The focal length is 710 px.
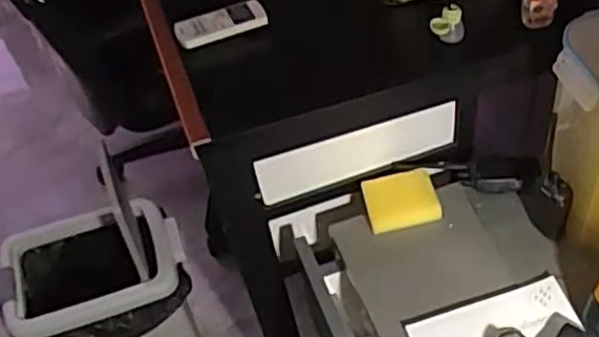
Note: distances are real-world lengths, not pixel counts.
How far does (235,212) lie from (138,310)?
0.316m

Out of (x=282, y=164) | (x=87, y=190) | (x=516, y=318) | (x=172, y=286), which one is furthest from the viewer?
(x=87, y=190)

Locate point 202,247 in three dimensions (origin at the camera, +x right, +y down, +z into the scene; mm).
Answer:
(-220, 187, 1733)

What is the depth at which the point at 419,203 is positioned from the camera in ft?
3.253

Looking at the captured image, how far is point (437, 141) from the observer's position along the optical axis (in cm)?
101.8

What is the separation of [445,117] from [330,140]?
0.168m

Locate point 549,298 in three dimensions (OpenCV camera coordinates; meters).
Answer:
(0.315, 0.164, 0.857)

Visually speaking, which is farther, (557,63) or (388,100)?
(388,100)

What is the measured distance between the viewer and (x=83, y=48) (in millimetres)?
1252

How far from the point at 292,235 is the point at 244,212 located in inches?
3.29

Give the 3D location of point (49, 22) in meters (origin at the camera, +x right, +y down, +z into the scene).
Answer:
(-0.383, -0.226, 1.235)

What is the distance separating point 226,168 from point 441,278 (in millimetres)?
336

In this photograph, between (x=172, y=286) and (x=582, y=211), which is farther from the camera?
(x=172, y=286)

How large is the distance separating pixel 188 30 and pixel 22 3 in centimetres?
38.7

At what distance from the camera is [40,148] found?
205.1 centimetres

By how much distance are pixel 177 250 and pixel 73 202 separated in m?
0.741

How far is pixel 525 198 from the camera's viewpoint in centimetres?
97.5

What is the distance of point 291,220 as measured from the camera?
1050 mm

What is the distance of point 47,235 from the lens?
1353mm

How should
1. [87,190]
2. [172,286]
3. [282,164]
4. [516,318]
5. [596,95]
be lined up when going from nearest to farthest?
[596,95] → [516,318] → [282,164] → [172,286] → [87,190]

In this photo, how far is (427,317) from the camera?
2.870ft

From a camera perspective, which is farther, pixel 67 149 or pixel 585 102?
pixel 67 149

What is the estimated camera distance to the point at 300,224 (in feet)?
3.469
